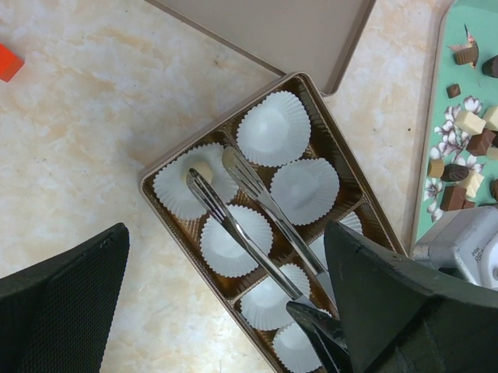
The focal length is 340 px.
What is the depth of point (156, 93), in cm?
34.9
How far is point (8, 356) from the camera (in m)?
0.07
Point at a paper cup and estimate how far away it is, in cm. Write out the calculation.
Location: (275, 126)
Edge pixels: (246, 156), (304, 109)
Apparent span = √((304 - 246)² + (156 - 109)²) = 75 px
Actual span ≈ 8.2 cm
Depth = focal length · actual span / apparent span = 340 · 8.2 / 75 = 37.2 cm
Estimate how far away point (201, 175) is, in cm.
34.9
